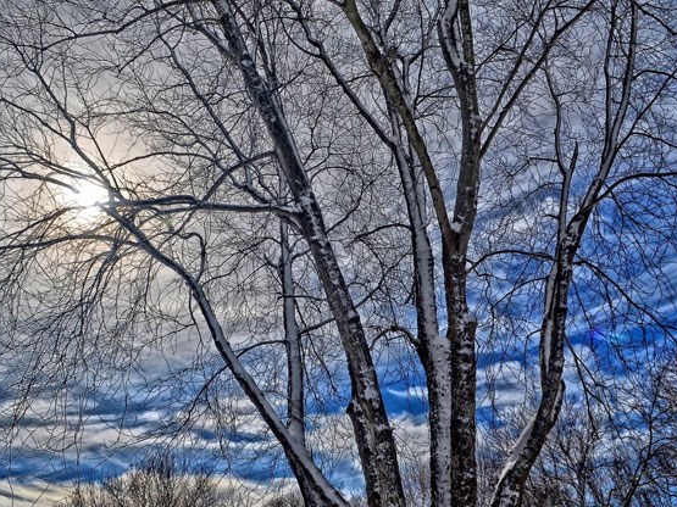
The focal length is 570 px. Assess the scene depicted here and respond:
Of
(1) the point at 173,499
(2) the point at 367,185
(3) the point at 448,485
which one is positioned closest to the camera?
(3) the point at 448,485

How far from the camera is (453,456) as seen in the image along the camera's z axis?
442 cm

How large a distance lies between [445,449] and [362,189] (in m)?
3.33

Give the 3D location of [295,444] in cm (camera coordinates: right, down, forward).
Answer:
(-35, 154, 461)

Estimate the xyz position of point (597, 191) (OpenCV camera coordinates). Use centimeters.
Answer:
(220, -52, 486)

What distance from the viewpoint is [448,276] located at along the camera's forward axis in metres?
4.74

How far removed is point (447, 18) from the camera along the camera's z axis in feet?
14.7

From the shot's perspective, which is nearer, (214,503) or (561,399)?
(561,399)

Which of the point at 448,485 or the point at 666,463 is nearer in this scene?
the point at 448,485

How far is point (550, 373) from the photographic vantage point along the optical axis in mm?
4466

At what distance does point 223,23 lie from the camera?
512 centimetres

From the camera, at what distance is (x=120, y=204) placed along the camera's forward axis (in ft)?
13.7

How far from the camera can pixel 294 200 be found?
5068mm

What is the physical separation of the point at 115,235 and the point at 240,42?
2.10m

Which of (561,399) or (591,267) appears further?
(591,267)

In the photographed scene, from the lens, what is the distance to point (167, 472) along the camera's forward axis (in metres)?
22.5

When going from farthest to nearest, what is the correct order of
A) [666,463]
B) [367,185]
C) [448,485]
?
[666,463]
[367,185]
[448,485]

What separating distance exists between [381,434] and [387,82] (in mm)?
2649

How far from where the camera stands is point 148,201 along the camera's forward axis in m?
4.25

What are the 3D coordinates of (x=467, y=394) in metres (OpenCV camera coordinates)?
(1.02, 1.11, 4.49)

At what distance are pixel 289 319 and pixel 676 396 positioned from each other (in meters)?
10.3

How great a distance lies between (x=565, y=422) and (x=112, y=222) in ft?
57.8

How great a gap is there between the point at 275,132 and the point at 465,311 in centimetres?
225
